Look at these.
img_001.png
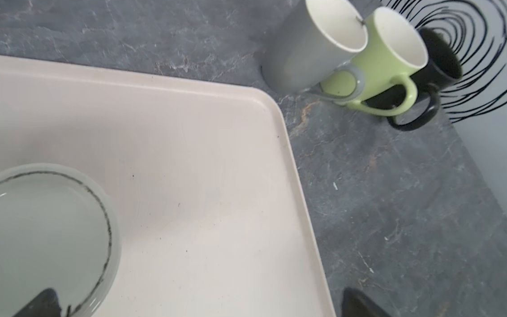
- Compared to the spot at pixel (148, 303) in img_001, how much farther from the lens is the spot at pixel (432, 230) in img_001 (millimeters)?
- 225 millimeters.
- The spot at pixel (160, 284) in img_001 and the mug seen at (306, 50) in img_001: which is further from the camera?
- The mug seen at (306, 50) in img_001.
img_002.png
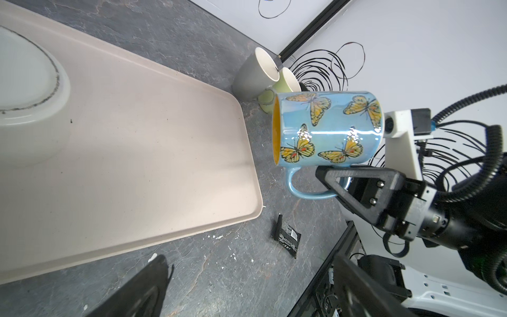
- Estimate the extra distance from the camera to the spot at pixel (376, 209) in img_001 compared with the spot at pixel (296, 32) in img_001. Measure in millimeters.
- 92 millimeters.
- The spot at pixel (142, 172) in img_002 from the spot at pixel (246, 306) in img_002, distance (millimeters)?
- 245 millimeters.
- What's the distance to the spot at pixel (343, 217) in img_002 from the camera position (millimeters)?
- 656 millimeters.
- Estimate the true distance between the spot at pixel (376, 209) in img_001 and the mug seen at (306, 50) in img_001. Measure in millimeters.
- 205 millimeters.
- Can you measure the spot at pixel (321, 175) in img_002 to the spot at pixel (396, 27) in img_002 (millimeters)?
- 659 millimeters.
